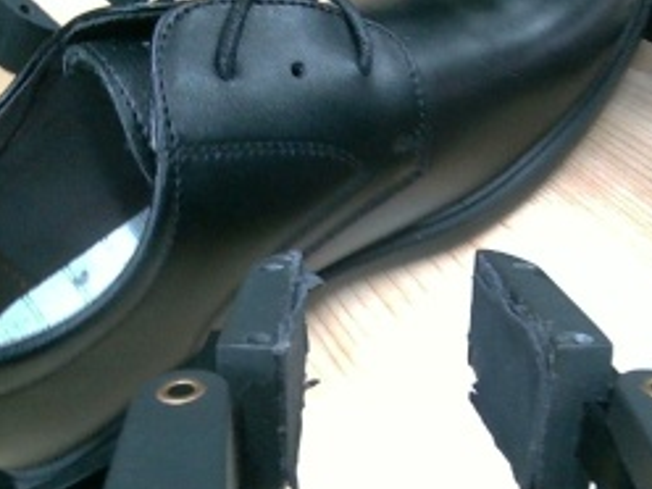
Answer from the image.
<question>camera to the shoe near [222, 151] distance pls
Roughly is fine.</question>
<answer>13cm</answer>
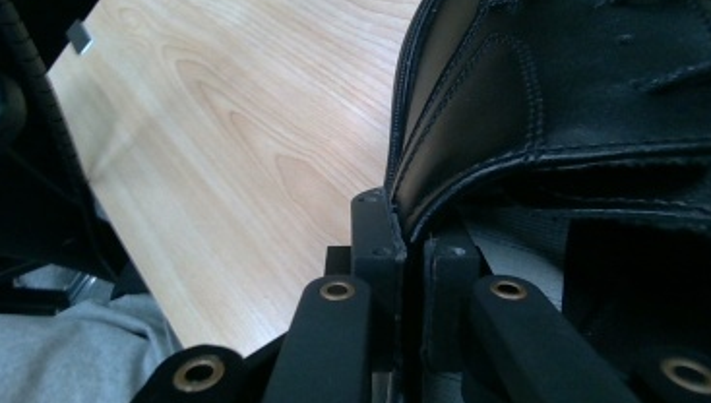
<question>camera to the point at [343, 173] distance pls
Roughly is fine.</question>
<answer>24cm</answer>
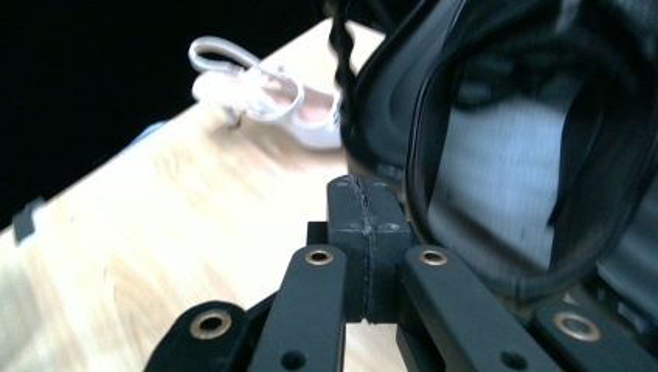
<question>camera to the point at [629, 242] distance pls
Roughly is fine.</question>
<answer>17cm</answer>
